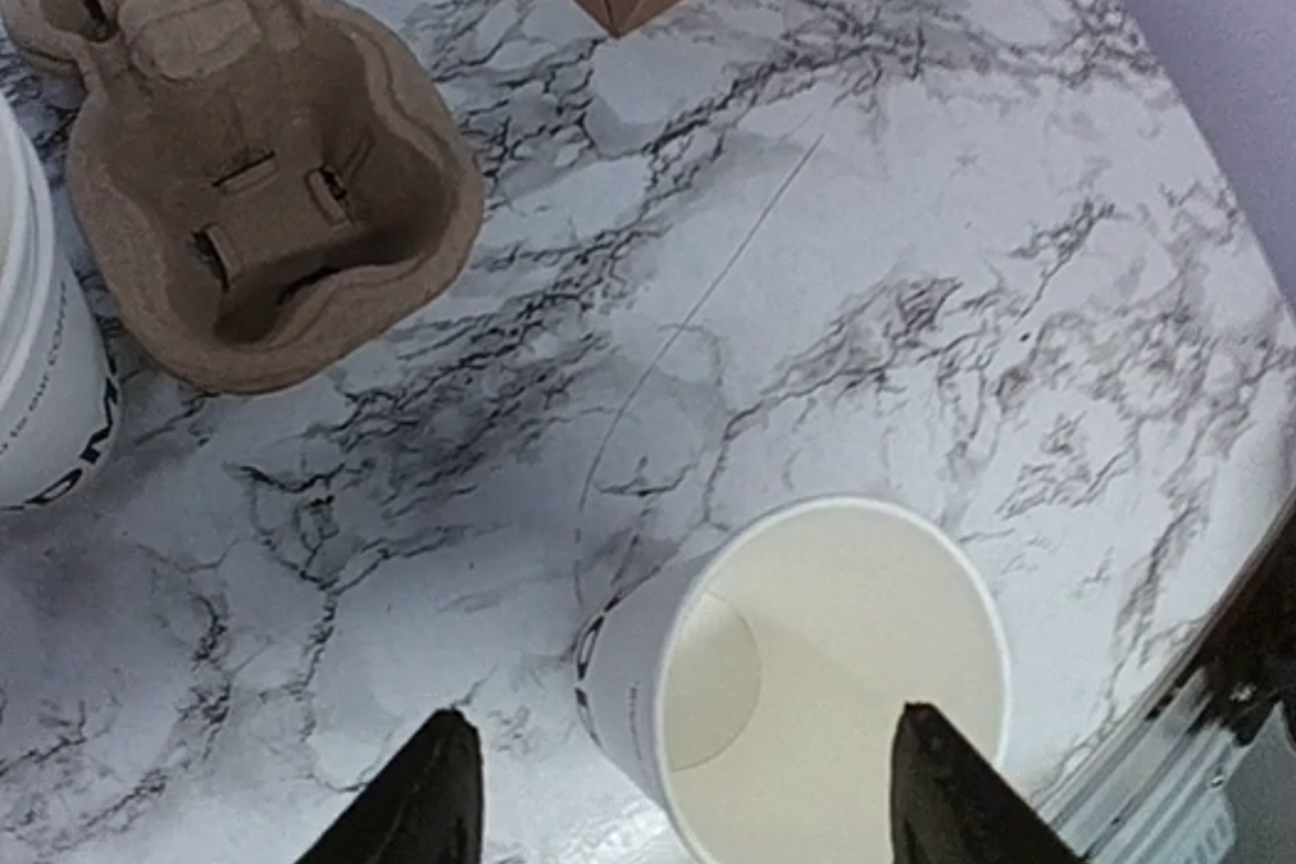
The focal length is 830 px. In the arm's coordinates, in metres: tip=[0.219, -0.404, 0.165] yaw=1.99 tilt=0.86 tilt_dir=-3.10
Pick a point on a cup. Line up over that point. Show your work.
Cup: at (746, 682)
Spot straight below the gripper: (484, 663)
Offset right in the picture ~ 0.082 m
Offset up in the picture ~ -0.007 m
Picture right, in the arm's axes = (cos(yaw), sin(yaw)) = (cos(1.99), sin(1.99)) = (-0.407, 0.913)
Picture up, in the arm's axes = (-sin(yaw), cos(yaw)) = (-0.913, -0.407)
Move = offset right * picture right + offset up * picture up = 0.082 * (-0.407, 0.913) + (-0.007) * (-0.913, -0.407) = (-0.027, 0.078) m
Target = tip + move = (0.219, -0.404) + (-0.027, 0.078) = (0.192, -0.326) m
Distance to move = sqrt((-0.027)**2 + 0.078**2) = 0.083 m
Lined up before the move (within 0.02 m)? 0.083 >= 0.02, so no
